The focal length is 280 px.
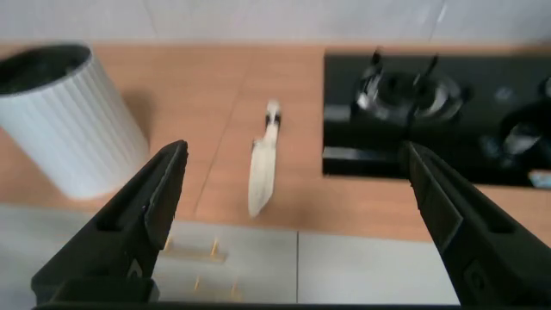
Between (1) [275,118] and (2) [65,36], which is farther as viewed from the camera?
(2) [65,36]

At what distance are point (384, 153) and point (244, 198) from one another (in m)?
0.27

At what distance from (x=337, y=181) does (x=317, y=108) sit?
17.9 centimetres

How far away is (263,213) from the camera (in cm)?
44.5

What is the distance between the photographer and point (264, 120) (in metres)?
0.59

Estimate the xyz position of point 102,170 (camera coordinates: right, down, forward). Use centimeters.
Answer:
(-29.0, 2.9, 46.8)

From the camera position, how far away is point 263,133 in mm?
565

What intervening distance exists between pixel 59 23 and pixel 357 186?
37.71 inches

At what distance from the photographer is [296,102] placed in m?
0.61

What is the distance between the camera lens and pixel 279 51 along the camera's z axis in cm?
74.1

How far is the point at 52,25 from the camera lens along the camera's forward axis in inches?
32.69

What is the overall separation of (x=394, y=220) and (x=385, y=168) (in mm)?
105

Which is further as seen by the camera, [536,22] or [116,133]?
[536,22]

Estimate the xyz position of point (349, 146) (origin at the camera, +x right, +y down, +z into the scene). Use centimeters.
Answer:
(14.0, -1.3, 53.2)

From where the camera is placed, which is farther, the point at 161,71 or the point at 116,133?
the point at 161,71

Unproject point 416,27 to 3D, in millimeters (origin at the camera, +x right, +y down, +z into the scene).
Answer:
(363, -326, 719)

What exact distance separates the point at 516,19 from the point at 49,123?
3.289 feet

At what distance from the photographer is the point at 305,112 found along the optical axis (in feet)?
1.93

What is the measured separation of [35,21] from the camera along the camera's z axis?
0.83 metres

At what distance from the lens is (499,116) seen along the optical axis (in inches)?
21.79

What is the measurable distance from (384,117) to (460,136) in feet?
0.47
